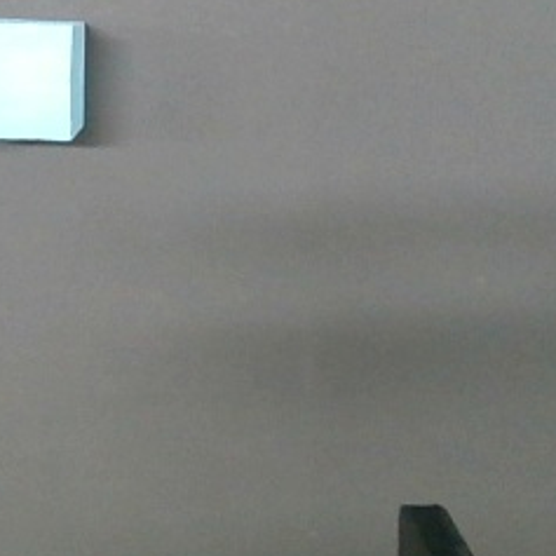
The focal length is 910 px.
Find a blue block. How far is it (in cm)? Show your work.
Location: (24, 62)
Endpoints: (23, 138), (25, 19)
Size in pixels = √((25 − 23)² + (138 − 19)²) = 119 px
Physical size ≈ 6.5 cm
Depth = focal length × physical size / size in pixels = 910 × 6.5 / 119 = 49.7 cm
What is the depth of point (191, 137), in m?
0.551
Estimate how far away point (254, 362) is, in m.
0.584
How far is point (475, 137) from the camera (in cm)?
55.2
